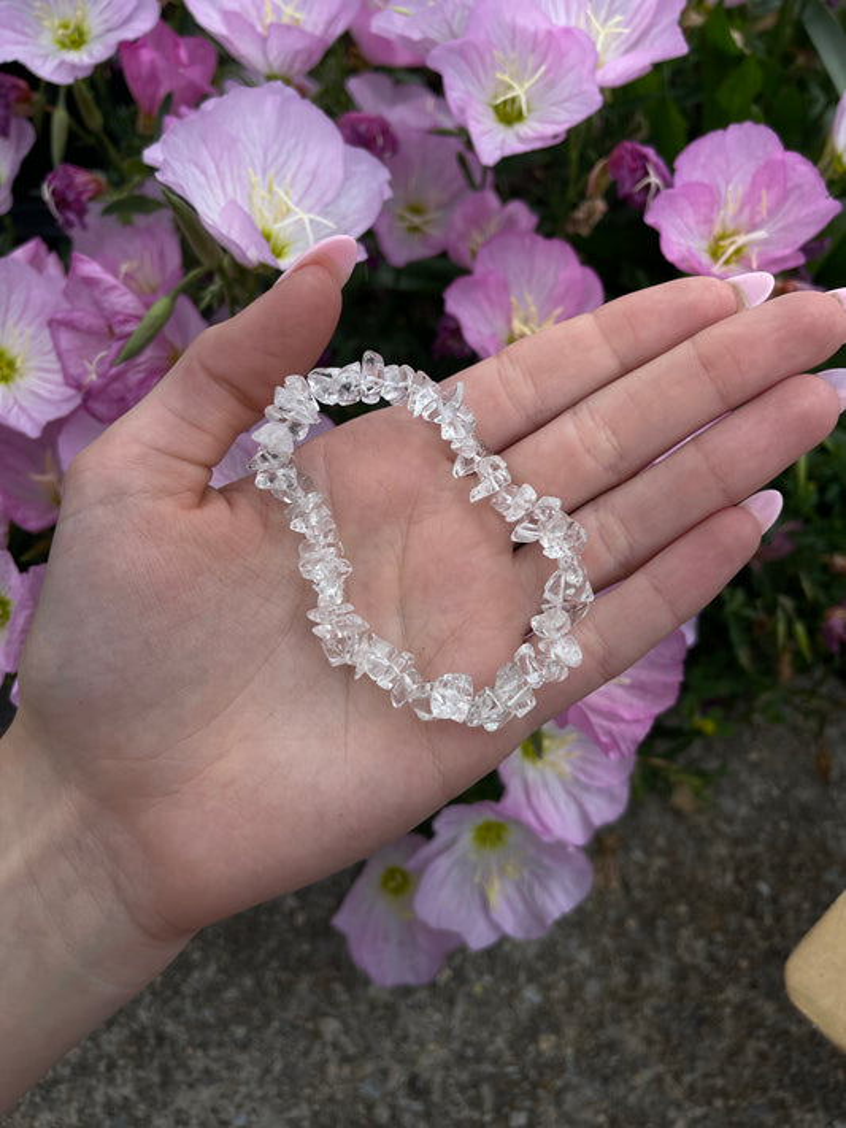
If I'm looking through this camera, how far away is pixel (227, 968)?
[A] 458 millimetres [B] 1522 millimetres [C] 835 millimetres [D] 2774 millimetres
A

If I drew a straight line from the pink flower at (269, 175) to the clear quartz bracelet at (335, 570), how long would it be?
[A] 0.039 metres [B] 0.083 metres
B

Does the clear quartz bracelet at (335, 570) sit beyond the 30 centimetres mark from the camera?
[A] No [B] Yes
B

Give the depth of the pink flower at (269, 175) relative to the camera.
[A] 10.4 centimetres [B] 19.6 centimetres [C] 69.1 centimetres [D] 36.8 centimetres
D

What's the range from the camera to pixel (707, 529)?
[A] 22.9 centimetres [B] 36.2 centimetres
B

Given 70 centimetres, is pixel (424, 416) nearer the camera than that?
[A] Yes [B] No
A

